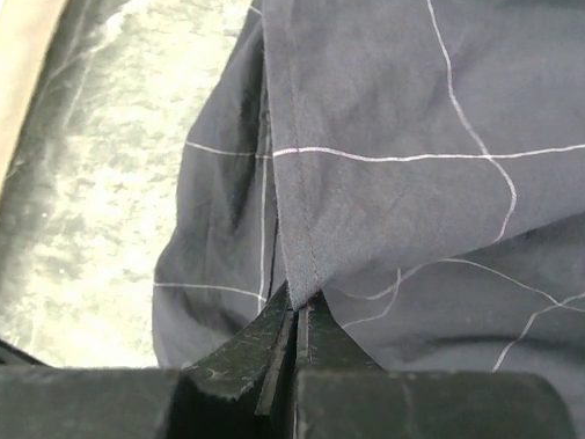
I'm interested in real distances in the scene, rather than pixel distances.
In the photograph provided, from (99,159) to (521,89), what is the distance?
0.888 feet

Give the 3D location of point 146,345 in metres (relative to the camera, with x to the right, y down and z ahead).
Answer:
(-0.103, 0.090, 0.325)

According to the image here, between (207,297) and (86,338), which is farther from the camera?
(86,338)

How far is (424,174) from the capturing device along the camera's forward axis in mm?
187

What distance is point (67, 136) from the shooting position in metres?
0.337

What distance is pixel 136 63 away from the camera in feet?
1.008

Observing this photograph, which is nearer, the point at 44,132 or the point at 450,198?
the point at 450,198

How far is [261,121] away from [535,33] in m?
0.135

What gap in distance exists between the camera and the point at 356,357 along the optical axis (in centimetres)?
8.3

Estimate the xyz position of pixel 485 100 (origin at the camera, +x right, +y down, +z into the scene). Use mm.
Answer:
(83, -51, 192)

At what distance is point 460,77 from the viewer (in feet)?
0.643

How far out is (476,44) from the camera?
0.196 meters

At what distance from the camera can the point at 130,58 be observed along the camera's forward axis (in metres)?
0.309

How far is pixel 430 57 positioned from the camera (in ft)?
0.645

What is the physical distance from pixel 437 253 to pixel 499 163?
45 mm

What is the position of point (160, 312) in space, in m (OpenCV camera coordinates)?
(-0.080, 0.056, 0.279)

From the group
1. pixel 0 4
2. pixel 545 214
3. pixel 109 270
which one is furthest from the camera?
pixel 109 270

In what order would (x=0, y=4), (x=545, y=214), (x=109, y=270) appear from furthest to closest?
(x=109, y=270) > (x=0, y=4) > (x=545, y=214)

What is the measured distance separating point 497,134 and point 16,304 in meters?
0.376

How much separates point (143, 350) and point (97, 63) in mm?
202

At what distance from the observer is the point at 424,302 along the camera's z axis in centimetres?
21.4

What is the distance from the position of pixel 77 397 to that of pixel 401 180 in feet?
0.549

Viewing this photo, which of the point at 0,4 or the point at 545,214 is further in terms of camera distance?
the point at 0,4
